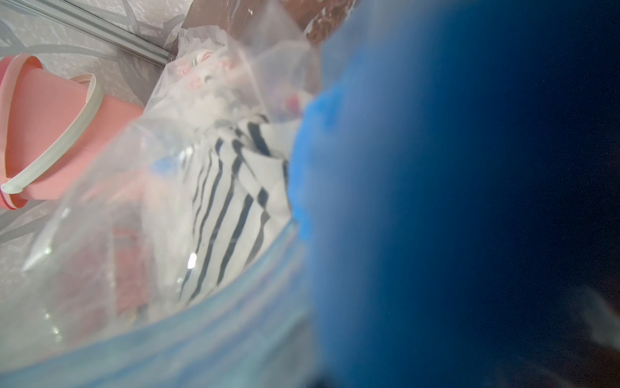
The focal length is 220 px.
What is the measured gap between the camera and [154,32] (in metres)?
0.485

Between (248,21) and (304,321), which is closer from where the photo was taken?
(304,321)

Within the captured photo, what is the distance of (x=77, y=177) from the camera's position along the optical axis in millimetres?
326

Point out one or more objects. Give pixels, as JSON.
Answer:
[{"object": "zip strip", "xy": [201, 329]}]

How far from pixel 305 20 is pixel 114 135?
0.363 meters

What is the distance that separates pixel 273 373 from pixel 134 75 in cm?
67.1

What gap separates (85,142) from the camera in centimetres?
31.5

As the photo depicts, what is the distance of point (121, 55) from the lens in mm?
497

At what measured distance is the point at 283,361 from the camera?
0.067m

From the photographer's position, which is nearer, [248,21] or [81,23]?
[248,21]

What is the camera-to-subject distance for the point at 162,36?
49.5 cm

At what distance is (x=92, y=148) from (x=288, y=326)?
394 millimetres

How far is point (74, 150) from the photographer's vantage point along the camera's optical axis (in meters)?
0.306

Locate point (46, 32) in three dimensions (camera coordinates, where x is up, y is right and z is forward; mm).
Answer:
(295, -497, 423)

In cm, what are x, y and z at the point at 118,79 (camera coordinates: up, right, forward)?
(24.6, -41.7, 49.5)

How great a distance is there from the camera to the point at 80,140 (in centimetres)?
31.0

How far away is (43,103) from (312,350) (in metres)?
0.443
